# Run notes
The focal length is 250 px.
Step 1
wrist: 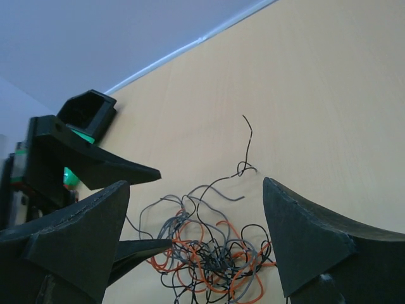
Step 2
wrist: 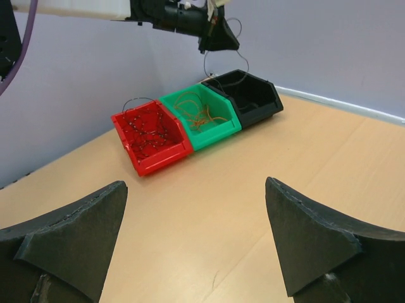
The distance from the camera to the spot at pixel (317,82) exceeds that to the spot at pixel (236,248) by 28.8 cm.
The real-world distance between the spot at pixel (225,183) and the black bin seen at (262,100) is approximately 27.5 cm.
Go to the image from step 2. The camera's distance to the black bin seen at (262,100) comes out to 63.0 cm.
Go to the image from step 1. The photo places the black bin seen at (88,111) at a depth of 71.3 cm.
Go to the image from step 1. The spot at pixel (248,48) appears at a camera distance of 47.2 cm.
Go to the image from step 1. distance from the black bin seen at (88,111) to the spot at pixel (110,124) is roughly 12.1 cm
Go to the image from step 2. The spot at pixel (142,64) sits 73.9 cm from the camera.
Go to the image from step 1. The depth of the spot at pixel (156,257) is 33.0 cm.
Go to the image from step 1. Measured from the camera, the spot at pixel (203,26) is 61.3 cm away.
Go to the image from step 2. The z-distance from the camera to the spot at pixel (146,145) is 59.6 cm.
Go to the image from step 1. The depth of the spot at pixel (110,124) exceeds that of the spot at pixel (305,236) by 55.6 cm.
